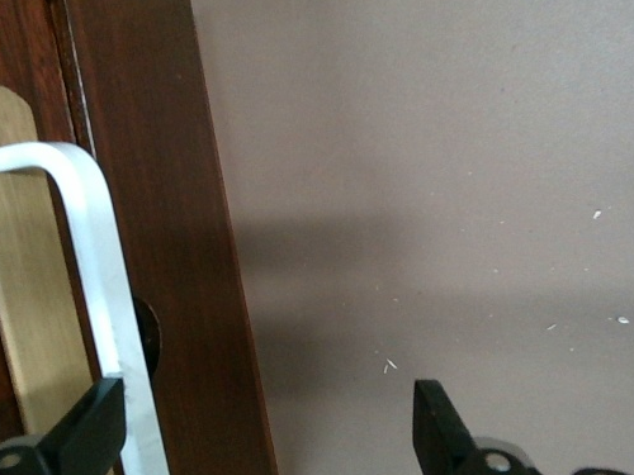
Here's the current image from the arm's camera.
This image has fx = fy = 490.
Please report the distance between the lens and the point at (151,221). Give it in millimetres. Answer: 227 mm
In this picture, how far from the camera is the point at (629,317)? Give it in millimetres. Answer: 247 mm
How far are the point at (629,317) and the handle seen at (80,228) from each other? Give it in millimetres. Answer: 250 mm
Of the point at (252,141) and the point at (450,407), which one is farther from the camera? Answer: the point at (252,141)
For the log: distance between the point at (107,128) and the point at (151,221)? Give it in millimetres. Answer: 46 mm
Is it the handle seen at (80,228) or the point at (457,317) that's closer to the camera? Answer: the handle seen at (80,228)
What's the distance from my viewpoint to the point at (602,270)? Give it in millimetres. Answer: 247 mm
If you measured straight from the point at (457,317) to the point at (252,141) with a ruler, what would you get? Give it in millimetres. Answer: 153 mm
